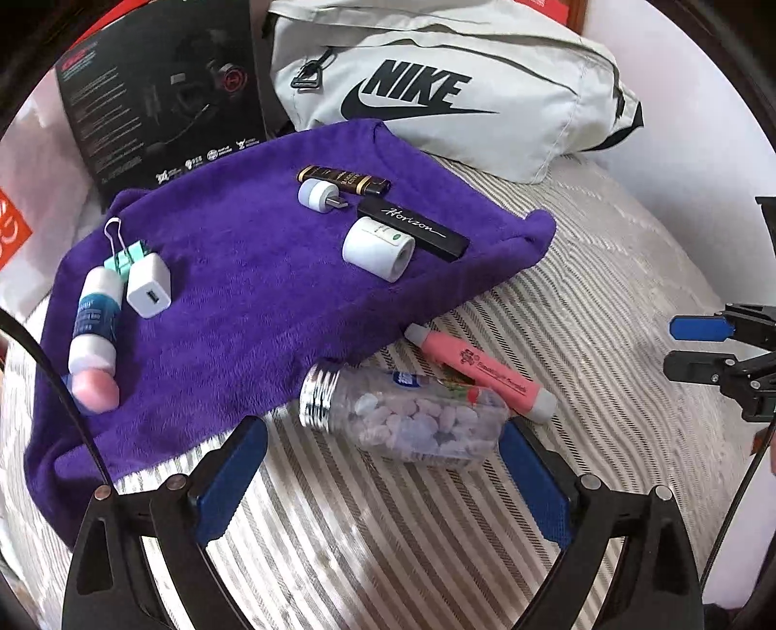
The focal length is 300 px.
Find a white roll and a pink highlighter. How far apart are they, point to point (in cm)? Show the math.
White roll: at (379, 247), depth ~ 15.3 cm
Pink highlighter: at (480, 373), depth ~ 14.0 cm
Gap across the image ~ 8.2 cm
Depth gap = 15.3 - 14.0 = 1.3 cm
Total distance = sqrt(gap across the image**2 + depth gap**2) = sqrt(8.2**2 + 1.3**2) = 8.3 cm
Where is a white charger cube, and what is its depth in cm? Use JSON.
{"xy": [149, 290], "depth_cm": 14.2}
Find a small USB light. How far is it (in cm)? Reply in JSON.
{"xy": [315, 194], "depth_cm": 18.7}
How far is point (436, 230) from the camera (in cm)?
18.2
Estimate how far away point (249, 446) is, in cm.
9.3
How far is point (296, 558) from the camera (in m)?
0.103
